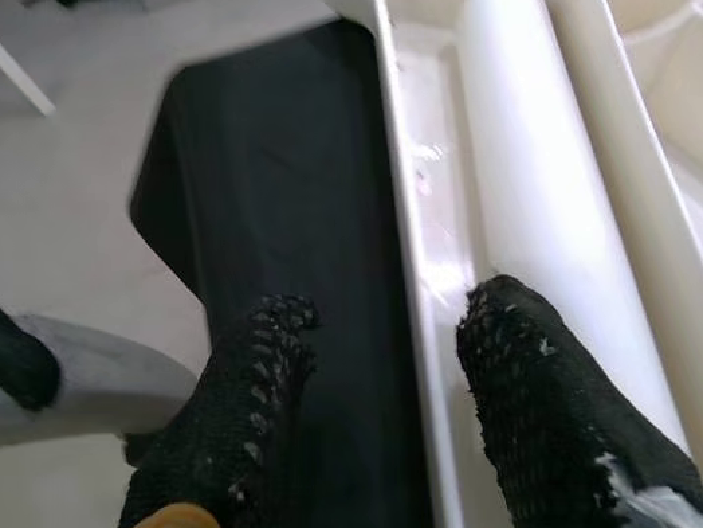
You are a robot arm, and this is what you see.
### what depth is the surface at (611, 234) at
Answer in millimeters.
124 mm

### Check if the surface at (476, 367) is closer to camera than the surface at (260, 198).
yes

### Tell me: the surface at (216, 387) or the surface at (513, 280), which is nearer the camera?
the surface at (216, 387)

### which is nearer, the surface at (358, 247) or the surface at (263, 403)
the surface at (263, 403)

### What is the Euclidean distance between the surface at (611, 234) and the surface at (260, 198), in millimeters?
99 mm

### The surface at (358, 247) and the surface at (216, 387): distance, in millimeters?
94 mm

